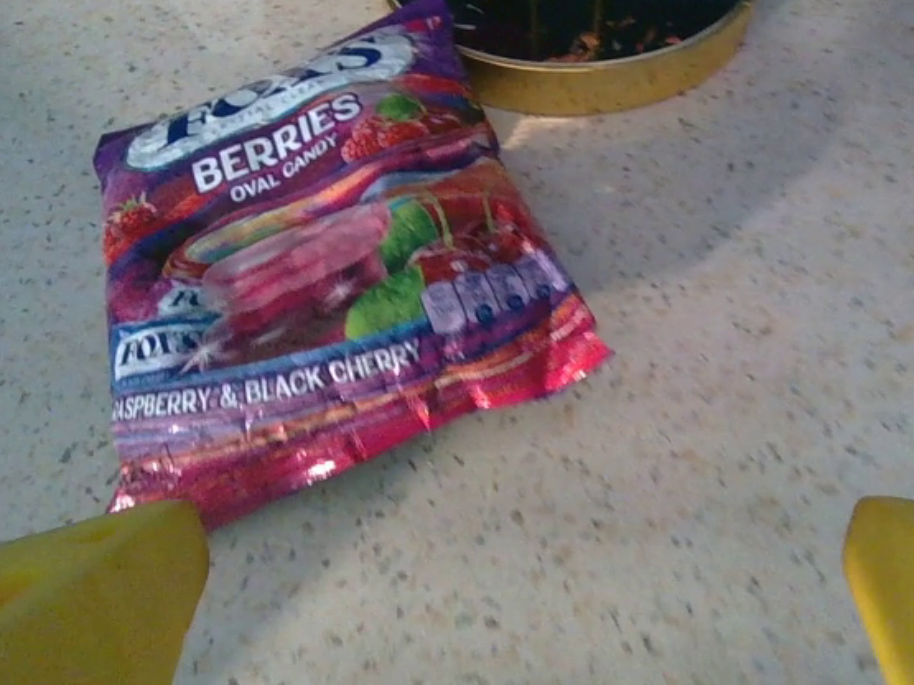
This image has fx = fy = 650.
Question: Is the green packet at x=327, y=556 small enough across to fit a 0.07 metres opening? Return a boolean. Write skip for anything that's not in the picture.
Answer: skip

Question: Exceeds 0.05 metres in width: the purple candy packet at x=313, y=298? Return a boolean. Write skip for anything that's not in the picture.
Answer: true

